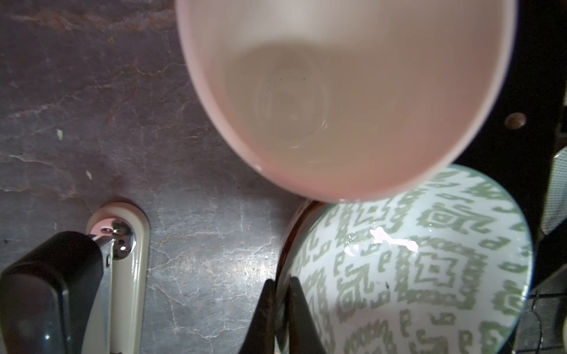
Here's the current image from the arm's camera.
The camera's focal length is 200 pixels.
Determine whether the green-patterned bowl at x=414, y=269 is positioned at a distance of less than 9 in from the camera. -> yes
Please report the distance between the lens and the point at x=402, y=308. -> 5.2 in
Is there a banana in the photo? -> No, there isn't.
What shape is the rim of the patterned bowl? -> The rim is round and curved.
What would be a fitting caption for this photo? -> A pale pink bowl and a patterned bowl seen close up on a dark, marbled surface.
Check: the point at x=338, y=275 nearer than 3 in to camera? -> no
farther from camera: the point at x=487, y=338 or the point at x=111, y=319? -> the point at x=111, y=319
